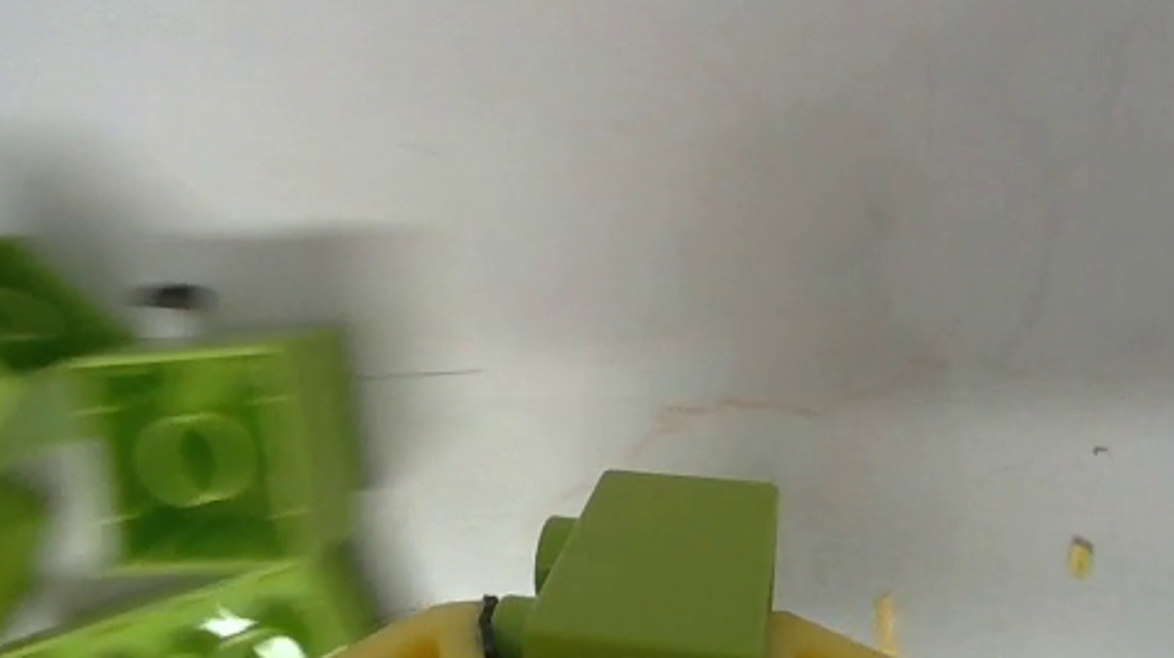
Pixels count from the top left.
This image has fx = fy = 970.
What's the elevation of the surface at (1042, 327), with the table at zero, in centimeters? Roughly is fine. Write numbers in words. zero centimetres
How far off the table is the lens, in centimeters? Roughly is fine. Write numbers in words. fourteen centimetres
